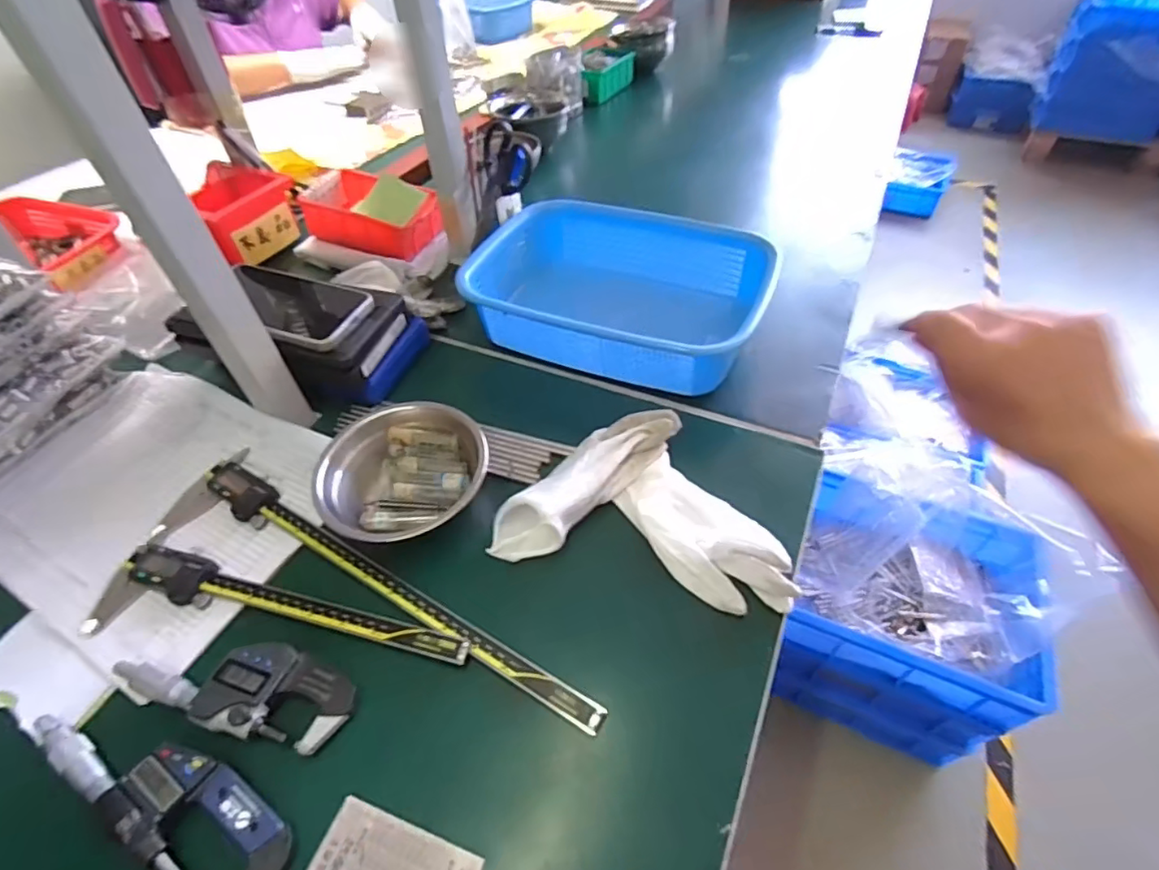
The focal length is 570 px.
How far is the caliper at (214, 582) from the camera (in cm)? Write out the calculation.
Edges: (88, 617), (467, 647)
Physical size ≈ 26.8 cm
Size in pixels = √((467 − 88)² + (647 − 617)²) = 380 px
Depth = focal length × physical size ÷ size in pixels = 570 × 26.8 ÷ 380 = 40.2 cm
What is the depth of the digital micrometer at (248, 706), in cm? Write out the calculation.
Edges: (114, 663), (345, 723)
Physical size ≈ 15.5 cm
Size in pixels = √((345 − 114)² + (723 − 663)²) = 239 px
Depth = focal length × physical size ÷ size in pixels = 570 × 15.5 ÷ 239 = 37.0 cm
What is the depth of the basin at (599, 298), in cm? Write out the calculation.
Edges: (466, 260), (759, 323)
Physical size ≈ 31.2 cm
Size in pixels = √((759 − 466)² + (323 − 260)²) = 300 px
Depth = focal length × physical size ÷ size in pixels = 570 × 31.2 ÷ 300 = 59.3 cm
